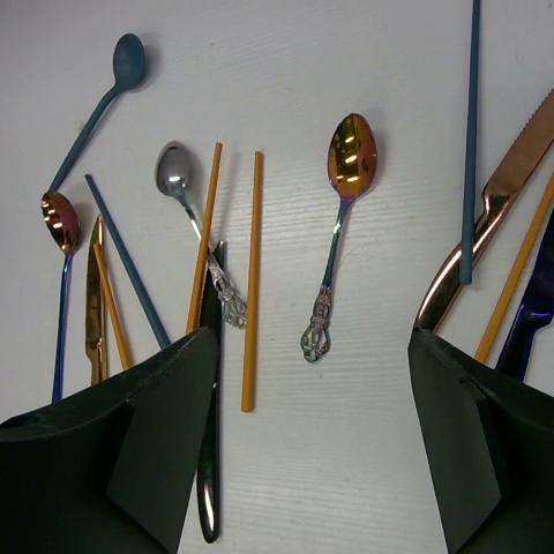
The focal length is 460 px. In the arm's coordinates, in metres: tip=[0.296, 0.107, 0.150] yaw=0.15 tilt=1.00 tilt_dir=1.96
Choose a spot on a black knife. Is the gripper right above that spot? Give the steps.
Black knife: at (207, 470)
Where the gripper would land: (397, 329)
Offset right in the image ≈ -0.138 m
Offset up in the image ≈ -0.101 m
Image right, in the arm's axes = (cos(yaw), sin(yaw)) = (cos(0.15), sin(0.15)) = (0.989, 0.149)
Image up, in the arm's axes = (-sin(yaw), cos(yaw)) = (-0.149, 0.989)
Move = offset right × image right + offset up × image up = -0.138 × (0.989, 0.149) + (-0.101) × (-0.149, 0.989) = (-0.121, -0.120) m
New position = tip + move = (0.296, 0.107) + (-0.121, -0.120) = (0.175, -0.013) m
Distance to move = √((-0.121)² + (-0.120)²) = 0.170 m
Lined up (within 0.02 m)? 0.170 ≥ 0.02, so no
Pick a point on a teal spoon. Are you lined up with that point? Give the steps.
Teal spoon: at (130, 68)
Where the gripper would land: (397, 329)
Offset right in the image ≈ -0.208 m
Offset up in the image ≈ 0.210 m
Image right, in the arm's axes = (cos(yaw), sin(yaw)) = (cos(0.15), sin(0.15)) = (0.989, 0.149)
Image up, in the arm's axes = (-sin(yaw), cos(yaw)) = (-0.149, 0.989)
Move = offset right × image right + offset up × image up = -0.208 × (0.989, 0.149) + 0.210 × (-0.149, 0.989) = (-0.237, 0.177) m
New position = tip + move = (0.296, 0.107) + (-0.237, 0.177) = (0.059, 0.284) m
Distance to move = √((-0.237)² + 0.177²) = 0.296 m
Lined up (within 0.02 m)? 0.296 ≥ 0.02, so no
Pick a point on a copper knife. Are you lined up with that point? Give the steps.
Copper knife: at (536, 139)
Where the gripper would land: (397, 329)
Offset right in the image ≈ 0.085 m
Offset up in the image ≈ 0.110 m
Image right, in the arm's axes = (cos(yaw), sin(yaw)) = (cos(0.15), sin(0.15)) = (0.989, 0.149)
Image up, in the arm's axes = (-sin(yaw), cos(yaw)) = (-0.149, 0.989)
Move = offset right × image right + offset up × image up = 0.085 × (0.989, 0.149) + 0.110 × (-0.149, 0.989) = (0.068, 0.121) m
New position = tip + move = (0.296, 0.107) + (0.068, 0.121) = (0.364, 0.228) m
Distance to move = √(0.068² + 0.121²) = 0.139 m
Lined up (within 0.02 m)? 0.139 ≥ 0.02, so no
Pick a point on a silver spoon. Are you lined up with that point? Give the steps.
Silver spoon: at (173, 170)
Where the gripper would land: (397, 329)
Offset right in the image ≈ -0.165 m
Offset up in the image ≈ 0.121 m
Image right, in the arm's axes = (cos(yaw), sin(yaw)) = (cos(0.15), sin(0.15)) = (0.989, 0.149)
Image up, in the arm's axes = (-sin(yaw), cos(yaw)) = (-0.149, 0.989)
Move = offset right × image right + offset up × image up = -0.165 × (0.989, 0.149) + 0.121 × (-0.149, 0.989) = (-0.181, 0.095) m
New position = tip + move = (0.296, 0.107) + (-0.181, 0.095) = (0.115, 0.202) m
Distance to move = √((-0.181)² + 0.095²) = 0.204 m
Lined up (within 0.02 m)? 0.204 ≥ 0.02, so no
